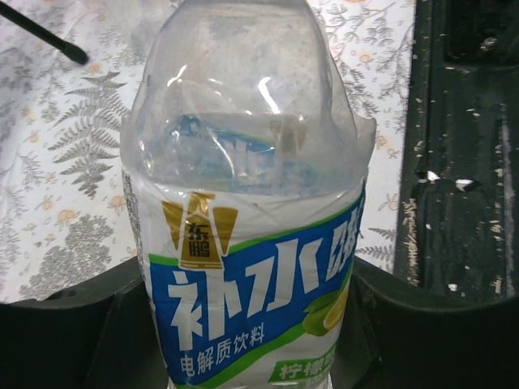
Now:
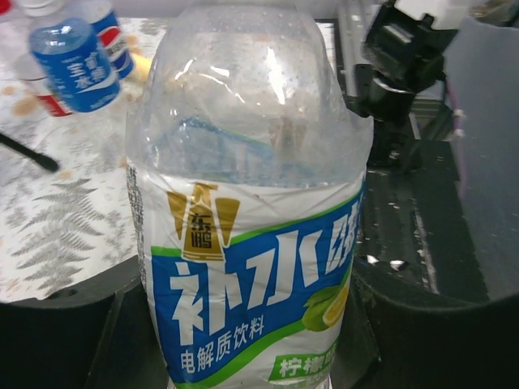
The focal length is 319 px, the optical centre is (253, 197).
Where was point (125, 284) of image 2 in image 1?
on the gripper
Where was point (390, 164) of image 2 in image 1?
[479, 58]
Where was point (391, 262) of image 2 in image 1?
[456, 181]
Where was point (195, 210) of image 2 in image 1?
moved
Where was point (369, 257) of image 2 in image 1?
[429, 173]
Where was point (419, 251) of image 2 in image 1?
[497, 170]
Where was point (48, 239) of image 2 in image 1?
[80, 135]
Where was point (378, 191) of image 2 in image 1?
[454, 95]
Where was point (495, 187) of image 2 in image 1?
out of view
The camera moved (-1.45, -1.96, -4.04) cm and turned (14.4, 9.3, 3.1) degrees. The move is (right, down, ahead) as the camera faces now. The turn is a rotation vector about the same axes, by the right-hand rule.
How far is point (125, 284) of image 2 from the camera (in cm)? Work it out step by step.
Same point in image 1: it moves with the camera, so can't triangulate
Depth ≈ 8.4 cm
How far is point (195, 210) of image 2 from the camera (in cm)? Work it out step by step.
Same point in image 1: it moved, so can't triangulate
Depth ≈ 6.4 cm
